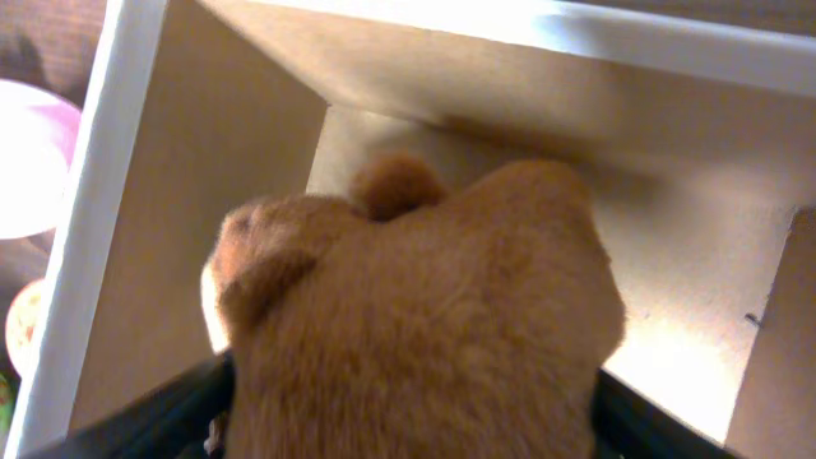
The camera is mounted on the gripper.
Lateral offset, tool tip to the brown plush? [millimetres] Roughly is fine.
3 millimeters right
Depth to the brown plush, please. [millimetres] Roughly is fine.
71 millimeters
